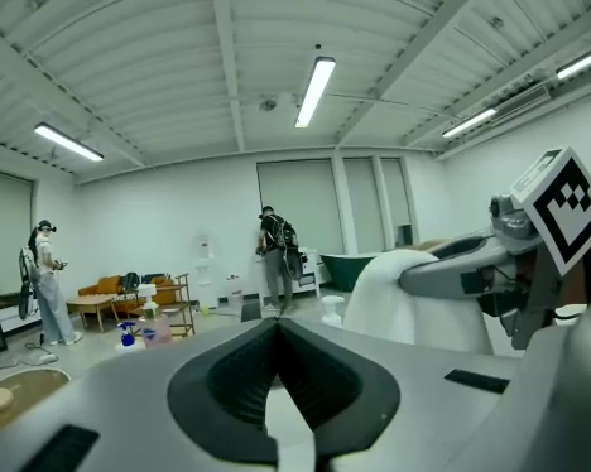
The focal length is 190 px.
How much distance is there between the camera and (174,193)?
3062 millimetres

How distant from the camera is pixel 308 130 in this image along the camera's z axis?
3171mm

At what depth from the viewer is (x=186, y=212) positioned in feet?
10.193

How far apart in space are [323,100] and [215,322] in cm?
345.9

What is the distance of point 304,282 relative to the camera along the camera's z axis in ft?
10.176

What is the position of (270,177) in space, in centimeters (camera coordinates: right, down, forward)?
(-45.9, -112.4, 352.2)

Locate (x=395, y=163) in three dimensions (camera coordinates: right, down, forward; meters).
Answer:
(2.366, -1.661, 4.087)

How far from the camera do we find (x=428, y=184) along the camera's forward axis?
4.130 metres

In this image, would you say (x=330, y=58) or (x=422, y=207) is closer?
(x=330, y=58)

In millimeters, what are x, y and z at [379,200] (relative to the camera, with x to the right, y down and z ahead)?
(1814, -760, 3958)

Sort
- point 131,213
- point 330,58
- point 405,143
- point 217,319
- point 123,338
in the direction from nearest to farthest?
point 123,338
point 330,58
point 217,319
point 131,213
point 405,143

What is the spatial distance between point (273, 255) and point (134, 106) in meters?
2.703

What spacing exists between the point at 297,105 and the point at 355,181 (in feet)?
6.755

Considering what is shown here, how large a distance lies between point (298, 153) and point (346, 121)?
3.559 feet

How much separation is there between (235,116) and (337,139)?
206.6 centimetres

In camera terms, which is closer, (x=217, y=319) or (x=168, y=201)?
(x=217, y=319)

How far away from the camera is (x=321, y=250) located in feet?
12.146

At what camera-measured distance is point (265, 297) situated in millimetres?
3037

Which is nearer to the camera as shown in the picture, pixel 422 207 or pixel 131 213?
pixel 131 213

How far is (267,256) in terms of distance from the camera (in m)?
2.700

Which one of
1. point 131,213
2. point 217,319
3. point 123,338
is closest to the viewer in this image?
point 123,338

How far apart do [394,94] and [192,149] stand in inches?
135.20

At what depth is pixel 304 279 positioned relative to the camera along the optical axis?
122.17 inches
